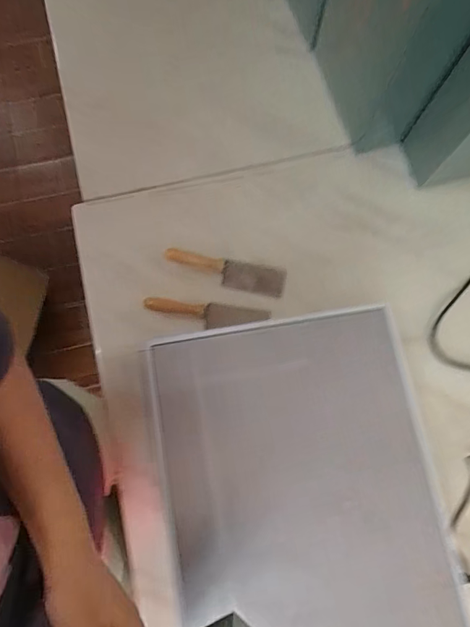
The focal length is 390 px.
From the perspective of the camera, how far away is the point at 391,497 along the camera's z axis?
444 mm

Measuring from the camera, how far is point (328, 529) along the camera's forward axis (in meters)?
0.438

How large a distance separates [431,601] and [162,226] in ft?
2.094

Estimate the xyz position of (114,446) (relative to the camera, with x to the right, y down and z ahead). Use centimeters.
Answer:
(-17.9, 19.7, 58.0)

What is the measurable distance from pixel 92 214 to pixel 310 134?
40.4cm

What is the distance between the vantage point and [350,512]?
1.447ft

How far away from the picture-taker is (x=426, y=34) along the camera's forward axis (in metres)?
0.540

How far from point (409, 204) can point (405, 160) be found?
86 mm

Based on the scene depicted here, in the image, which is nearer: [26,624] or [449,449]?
[26,624]

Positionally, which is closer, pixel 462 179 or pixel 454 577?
pixel 454 577

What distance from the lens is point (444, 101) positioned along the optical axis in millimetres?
599

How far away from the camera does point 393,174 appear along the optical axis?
693 millimetres

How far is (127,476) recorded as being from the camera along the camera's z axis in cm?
57.0

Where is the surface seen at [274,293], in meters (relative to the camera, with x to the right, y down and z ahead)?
(0.064, -0.033, 0.633)

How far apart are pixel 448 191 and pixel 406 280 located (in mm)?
192

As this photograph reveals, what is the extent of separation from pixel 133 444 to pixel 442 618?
1.407 ft

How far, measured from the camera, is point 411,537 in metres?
0.441

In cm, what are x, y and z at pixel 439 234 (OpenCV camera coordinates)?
(34.1, -13.3, 65.4)

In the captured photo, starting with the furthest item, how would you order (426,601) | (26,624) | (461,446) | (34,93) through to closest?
(34,93), (461,446), (426,601), (26,624)

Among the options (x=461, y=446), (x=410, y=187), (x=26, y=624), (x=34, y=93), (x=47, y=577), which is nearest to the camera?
(x=47, y=577)

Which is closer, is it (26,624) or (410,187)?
(26,624)

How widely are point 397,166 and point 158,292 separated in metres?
0.473

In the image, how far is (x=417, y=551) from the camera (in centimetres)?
43.8
